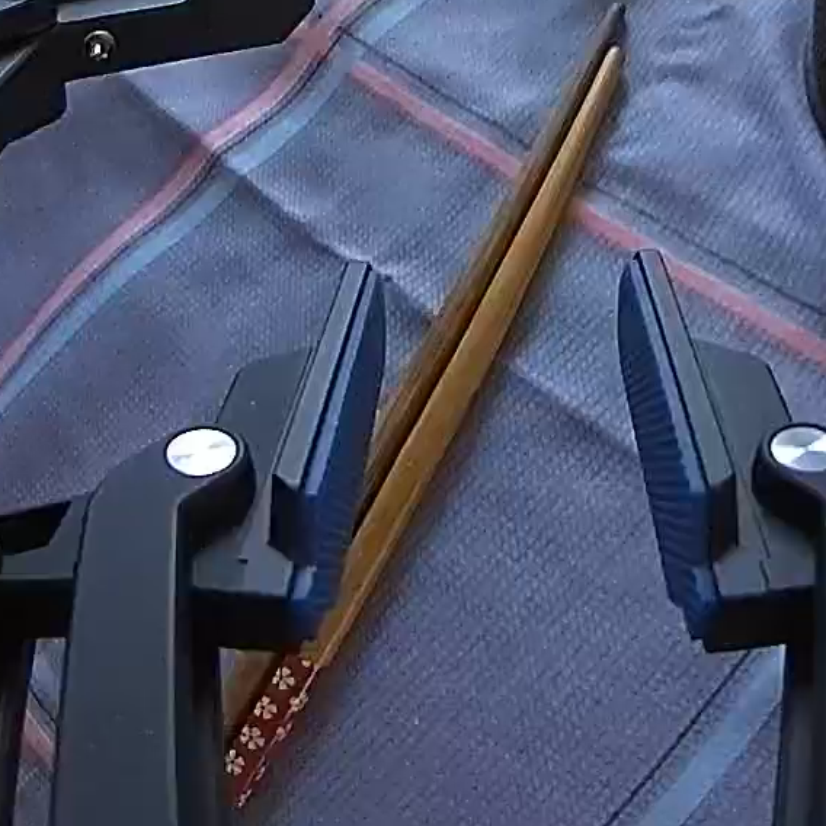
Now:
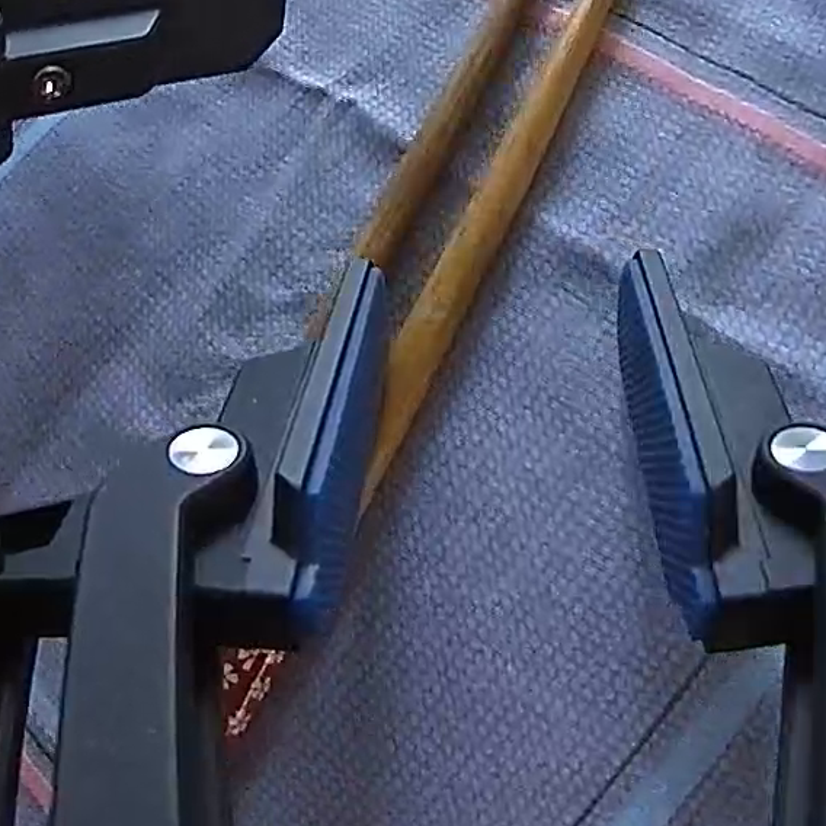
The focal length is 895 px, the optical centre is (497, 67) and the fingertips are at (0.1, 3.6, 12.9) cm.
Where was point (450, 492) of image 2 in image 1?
[460, 610]
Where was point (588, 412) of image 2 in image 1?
[579, 552]
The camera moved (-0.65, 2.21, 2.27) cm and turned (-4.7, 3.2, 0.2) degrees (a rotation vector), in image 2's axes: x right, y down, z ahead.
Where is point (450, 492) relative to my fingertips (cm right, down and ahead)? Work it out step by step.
Same point in image 1: (460, 610)
Lens distortion: noticeable, but triangulation still works here
With the camera's turn undone = (460, 610) rotated by (4.7, -3.2, -0.2) degrees = (414, 516)
Disparity in x = 414 - 450 = -36 px
Pixels from centre = 414 - 497 = -83 px
Depth = (focal length * move right - pixels from centre * move ahead) / disparity = (895 * (-0.65) - (-83) * 2.27) / (-36) = (-581.75 - (-188.41)) / (-36) = -393.34 / (-36) = 10.9 cm
Right of the camera: about -0.6 cm
Down from the camera: about 5.6 cm
Offset = (right, down, depth) - fingertips = (-0.6, 5.6, 10.9) - (0.1, 3.6, 12.9) = (-0.7, 2.0, -2.0) cm
Between the fingers? maybe
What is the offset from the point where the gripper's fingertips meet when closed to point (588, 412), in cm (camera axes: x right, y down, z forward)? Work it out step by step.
Same point in image 1: (579, 552)
Lens distortion: too large to triangulate
Estimated depth: about 12.0 cm
Right of the camera: about 1.3 cm
Down from the camera: about 4.9 cm
Offset = (right, down, depth) - fingertips = (1.3, 4.9, 12.0) - (0.1, 3.6, 12.9) = (1.2, 1.3, -0.9) cm
Between the fingers? yes
